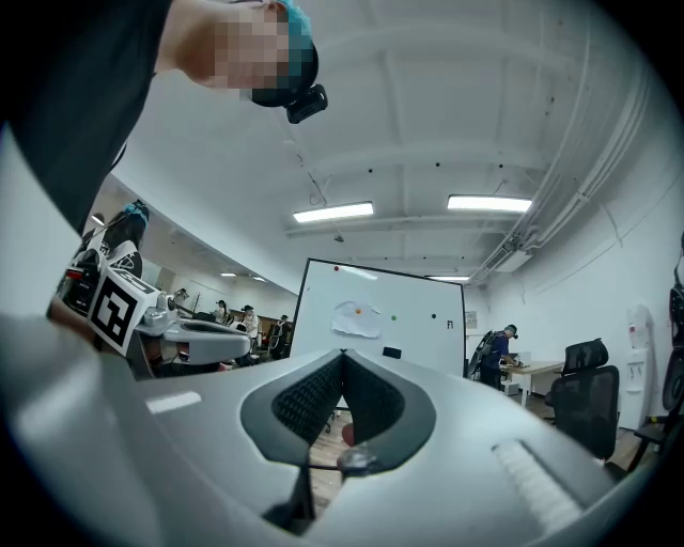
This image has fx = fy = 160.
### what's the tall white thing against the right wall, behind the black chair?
A water dispenser

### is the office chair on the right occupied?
No, the chair is empty.

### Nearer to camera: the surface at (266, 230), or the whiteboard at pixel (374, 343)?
the whiteboard at pixel (374, 343)

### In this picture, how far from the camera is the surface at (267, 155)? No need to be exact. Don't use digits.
two hundred nineteen centimetres

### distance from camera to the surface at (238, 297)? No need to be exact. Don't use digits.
four hundred seventy-nine centimetres

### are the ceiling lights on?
Yes, they're lit.

